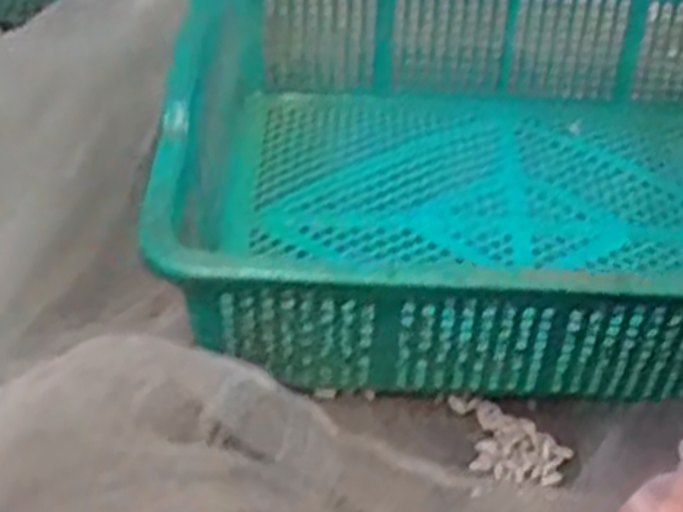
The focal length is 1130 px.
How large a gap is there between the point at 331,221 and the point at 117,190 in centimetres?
15.3

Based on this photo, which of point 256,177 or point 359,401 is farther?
point 256,177

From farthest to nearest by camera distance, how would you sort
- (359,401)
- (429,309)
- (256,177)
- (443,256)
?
(256,177)
(443,256)
(359,401)
(429,309)

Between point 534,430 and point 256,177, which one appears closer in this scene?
point 534,430

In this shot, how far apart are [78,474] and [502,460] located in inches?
9.86

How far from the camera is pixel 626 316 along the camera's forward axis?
63.6cm

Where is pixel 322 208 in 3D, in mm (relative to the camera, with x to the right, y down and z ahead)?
(-14, -35, 843)

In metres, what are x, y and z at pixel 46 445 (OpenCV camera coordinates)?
(-0.145, 0.093, 0.563)

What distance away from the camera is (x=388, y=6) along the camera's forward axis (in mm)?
914

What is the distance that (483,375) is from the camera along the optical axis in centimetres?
68.3

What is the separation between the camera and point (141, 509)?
22.41 inches

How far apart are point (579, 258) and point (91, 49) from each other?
400mm

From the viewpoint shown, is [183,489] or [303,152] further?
[303,152]

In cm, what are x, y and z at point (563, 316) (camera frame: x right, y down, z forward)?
(12.6, 3.4, 63.6)

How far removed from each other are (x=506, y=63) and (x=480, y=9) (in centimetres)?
4.7

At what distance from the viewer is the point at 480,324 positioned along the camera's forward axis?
0.647 m

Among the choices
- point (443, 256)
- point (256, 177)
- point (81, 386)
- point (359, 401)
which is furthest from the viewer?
point (256, 177)

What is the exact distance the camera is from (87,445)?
0.568 meters

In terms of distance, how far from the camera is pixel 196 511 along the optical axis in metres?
0.567

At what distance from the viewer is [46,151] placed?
30.78 inches

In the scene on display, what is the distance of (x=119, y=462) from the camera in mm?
571

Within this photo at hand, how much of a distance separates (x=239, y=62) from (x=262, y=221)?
134 mm

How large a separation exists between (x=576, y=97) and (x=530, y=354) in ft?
1.066
